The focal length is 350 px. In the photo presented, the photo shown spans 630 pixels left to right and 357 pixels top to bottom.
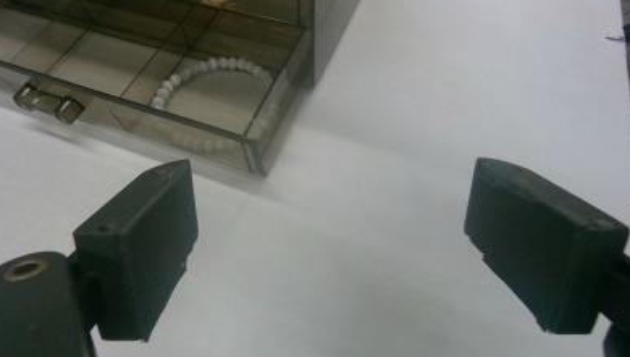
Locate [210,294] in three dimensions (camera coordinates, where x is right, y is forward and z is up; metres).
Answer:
(-0.042, 0.140, -0.047)

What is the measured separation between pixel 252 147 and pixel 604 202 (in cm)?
16.2

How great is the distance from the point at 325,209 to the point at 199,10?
16.3cm

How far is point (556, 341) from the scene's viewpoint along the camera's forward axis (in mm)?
133

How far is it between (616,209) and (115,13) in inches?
11.91

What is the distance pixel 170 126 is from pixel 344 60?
0.111 meters

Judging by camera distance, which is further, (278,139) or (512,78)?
(512,78)

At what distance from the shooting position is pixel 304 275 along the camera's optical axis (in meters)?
0.144

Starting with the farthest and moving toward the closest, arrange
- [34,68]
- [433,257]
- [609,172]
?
[34,68], [609,172], [433,257]

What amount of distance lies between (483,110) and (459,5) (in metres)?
0.095

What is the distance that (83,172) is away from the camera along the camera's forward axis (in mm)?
168

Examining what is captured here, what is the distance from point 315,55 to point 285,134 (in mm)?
43

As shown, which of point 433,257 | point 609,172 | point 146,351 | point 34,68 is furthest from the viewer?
point 34,68

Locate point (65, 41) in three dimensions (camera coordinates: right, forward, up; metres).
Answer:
(-0.157, 0.216, 0.087)

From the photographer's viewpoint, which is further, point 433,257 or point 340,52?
point 340,52

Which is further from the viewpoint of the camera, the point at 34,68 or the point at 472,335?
the point at 34,68

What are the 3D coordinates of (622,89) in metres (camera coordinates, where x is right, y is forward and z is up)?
(0.173, 0.201, 0.050)

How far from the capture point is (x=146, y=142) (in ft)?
0.583

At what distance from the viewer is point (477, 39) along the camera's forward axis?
0.223m

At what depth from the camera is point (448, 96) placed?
197 millimetres

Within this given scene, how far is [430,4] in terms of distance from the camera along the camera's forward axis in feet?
0.794

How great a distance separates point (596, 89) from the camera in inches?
7.92

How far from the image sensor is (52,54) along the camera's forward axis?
0.210 meters
